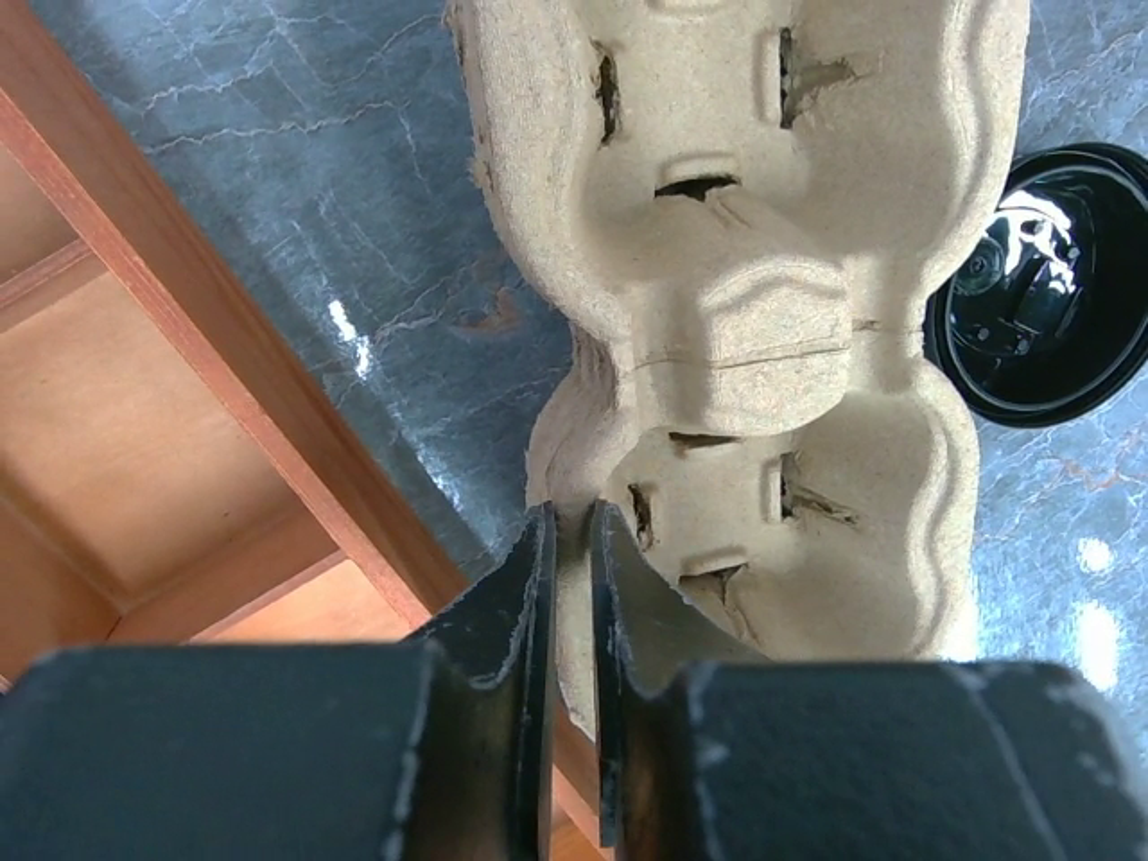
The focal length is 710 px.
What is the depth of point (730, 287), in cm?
13.8
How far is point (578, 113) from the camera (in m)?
0.119
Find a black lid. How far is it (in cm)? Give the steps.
Location: (1037, 323)
Endpoints: (1036, 155), (1036, 426)
Apparent size = 426 - 155 = 271 px
Real size ≈ 8.8 cm
Distance from the camera = focal length * real size / apparent size = 710 * 8.8 / 271 = 23.1 cm
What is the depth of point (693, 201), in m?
0.166
